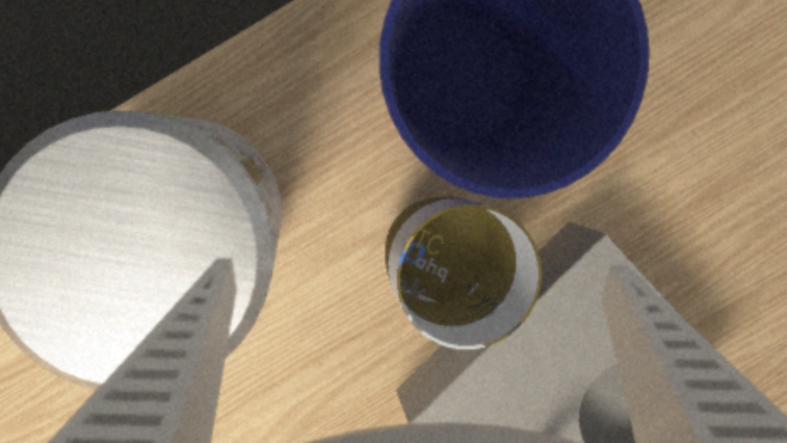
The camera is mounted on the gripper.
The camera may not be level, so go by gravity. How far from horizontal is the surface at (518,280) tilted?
89°

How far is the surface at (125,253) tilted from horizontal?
0°

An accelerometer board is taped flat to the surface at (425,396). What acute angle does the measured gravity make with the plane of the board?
1°

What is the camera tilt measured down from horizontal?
79°

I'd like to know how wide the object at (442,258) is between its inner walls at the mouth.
5 cm

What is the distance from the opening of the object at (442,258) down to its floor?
5 cm

